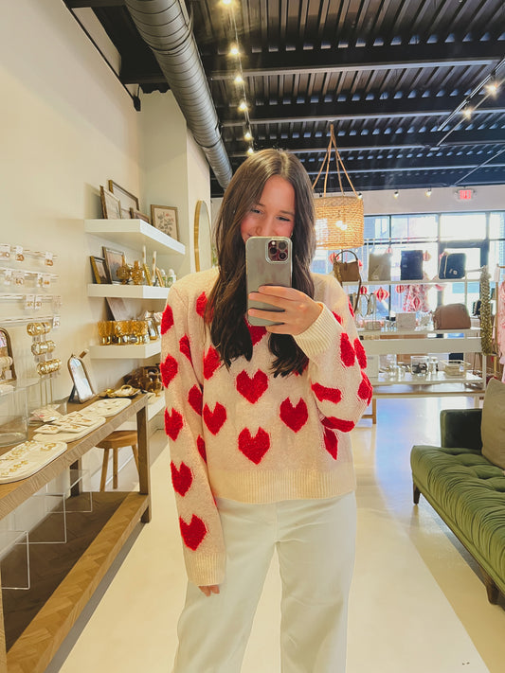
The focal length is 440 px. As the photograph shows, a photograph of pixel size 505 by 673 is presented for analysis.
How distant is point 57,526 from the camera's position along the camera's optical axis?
2.19 m

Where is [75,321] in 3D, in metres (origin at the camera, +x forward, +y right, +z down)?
(2.81, -1.13, -0.10)

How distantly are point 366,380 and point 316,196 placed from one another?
8262 mm

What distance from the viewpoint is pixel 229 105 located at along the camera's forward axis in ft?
17.2

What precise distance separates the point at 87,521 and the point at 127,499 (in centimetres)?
30

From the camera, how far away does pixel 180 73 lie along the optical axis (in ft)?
10.8

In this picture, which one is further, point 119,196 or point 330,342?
point 119,196

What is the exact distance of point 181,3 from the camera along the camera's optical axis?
2740 mm

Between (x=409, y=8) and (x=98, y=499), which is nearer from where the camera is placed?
(x=98, y=499)

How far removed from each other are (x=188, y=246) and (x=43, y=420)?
313 centimetres

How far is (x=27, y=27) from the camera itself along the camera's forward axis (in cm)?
226

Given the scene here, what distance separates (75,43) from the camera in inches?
112

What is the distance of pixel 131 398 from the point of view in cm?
262

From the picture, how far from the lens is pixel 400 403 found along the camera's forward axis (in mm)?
5867

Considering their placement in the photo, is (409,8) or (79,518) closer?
(79,518)

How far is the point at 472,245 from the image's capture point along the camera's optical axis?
9375mm

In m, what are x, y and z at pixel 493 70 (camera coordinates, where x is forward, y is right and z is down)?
(4.20, 2.29, -2.53)

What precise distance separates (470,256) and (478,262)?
0.22 meters

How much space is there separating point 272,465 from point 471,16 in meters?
4.50

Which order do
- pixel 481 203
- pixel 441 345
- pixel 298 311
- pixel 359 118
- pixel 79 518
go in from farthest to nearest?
pixel 481 203 → pixel 359 118 → pixel 441 345 → pixel 79 518 → pixel 298 311

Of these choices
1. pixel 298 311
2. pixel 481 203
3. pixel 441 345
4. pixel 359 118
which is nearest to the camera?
pixel 298 311

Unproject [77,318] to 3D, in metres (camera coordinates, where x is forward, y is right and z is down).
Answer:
(2.84, -1.13, -0.12)

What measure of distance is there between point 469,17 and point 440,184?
18.7 feet
